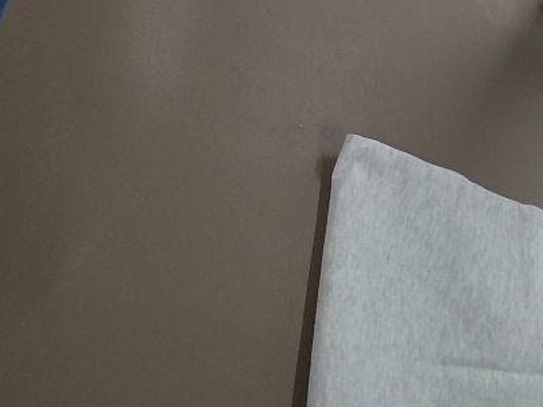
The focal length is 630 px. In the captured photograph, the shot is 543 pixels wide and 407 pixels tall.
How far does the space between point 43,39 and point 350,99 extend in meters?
0.179

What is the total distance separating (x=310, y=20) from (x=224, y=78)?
78mm

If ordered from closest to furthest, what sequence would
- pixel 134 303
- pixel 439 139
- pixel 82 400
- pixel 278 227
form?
pixel 82 400 < pixel 134 303 < pixel 278 227 < pixel 439 139

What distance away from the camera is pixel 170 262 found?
0.993 feet

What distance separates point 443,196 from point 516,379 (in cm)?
11.7

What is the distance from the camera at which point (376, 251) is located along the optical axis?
352 millimetres

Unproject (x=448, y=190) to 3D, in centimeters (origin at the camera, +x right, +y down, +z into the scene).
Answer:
(10.8, -0.8, 38.4)

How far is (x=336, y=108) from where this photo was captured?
0.379 metres

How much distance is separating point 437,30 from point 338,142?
0.426ft

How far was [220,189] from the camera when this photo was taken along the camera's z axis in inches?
12.88

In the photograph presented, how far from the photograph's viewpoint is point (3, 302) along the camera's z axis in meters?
0.264

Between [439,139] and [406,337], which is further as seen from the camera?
[439,139]

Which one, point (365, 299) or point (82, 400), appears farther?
point (365, 299)

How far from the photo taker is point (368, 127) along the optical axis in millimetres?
386

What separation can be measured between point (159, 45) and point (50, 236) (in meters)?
0.121

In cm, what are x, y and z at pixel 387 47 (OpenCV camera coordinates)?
(7.5, -10.1, 41.2)

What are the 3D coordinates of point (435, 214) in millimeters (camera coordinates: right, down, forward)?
(99, 7, 378)

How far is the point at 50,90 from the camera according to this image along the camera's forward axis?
30.3 centimetres

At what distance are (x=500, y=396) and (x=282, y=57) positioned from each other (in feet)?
0.773

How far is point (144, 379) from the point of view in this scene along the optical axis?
28.0cm

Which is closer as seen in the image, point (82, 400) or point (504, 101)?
point (82, 400)

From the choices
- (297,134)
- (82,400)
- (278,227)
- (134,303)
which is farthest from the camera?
(297,134)

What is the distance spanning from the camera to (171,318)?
0.965 ft
